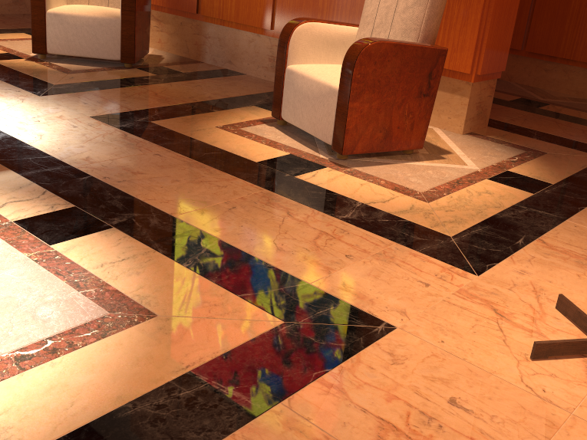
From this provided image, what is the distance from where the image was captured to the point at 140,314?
187 cm

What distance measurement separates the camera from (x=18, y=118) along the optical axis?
3.47 m

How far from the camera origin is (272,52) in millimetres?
4926

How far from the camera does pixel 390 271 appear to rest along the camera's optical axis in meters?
2.27

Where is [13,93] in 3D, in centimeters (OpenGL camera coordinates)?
(-162, 74, -393)

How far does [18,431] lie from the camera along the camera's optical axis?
1416 millimetres

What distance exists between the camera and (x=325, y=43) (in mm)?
3716

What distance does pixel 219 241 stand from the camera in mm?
2350

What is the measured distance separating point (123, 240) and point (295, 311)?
0.69 metres

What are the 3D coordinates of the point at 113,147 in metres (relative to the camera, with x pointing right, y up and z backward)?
(-0.85, 0.34, -3.19)

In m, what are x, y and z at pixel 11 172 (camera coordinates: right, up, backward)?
(-1.14, 0.19, -2.76)

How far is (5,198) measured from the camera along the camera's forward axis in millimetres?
2514

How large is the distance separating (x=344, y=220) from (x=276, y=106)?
1350mm

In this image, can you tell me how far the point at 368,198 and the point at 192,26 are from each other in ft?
10.3

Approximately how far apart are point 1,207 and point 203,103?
6.25 feet

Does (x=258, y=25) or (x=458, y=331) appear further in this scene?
(x=258, y=25)

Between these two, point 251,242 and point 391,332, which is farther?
point 251,242

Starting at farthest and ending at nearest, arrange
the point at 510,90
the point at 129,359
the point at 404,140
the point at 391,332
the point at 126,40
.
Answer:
the point at 510,90
the point at 126,40
the point at 404,140
the point at 391,332
the point at 129,359

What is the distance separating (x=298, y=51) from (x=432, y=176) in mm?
1030

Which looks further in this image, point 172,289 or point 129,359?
point 172,289

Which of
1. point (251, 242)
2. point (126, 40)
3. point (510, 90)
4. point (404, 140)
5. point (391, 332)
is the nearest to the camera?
point (391, 332)

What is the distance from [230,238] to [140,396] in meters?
0.90

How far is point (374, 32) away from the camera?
3.61 meters
